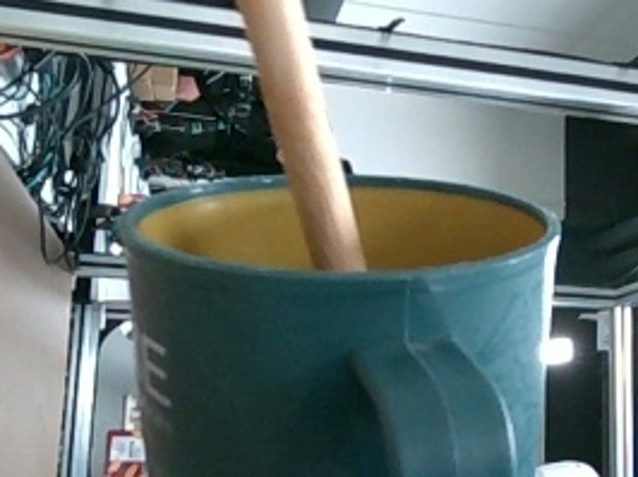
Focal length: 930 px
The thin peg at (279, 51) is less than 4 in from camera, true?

No.

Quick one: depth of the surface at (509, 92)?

The camera is 80 cm from the surface at (509, 92).

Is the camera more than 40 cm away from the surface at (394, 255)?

No.

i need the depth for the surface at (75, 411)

I'd say 209 cm.

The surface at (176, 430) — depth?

15 cm from the camera.

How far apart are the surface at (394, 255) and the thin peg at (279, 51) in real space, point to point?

I'd say 6 cm.

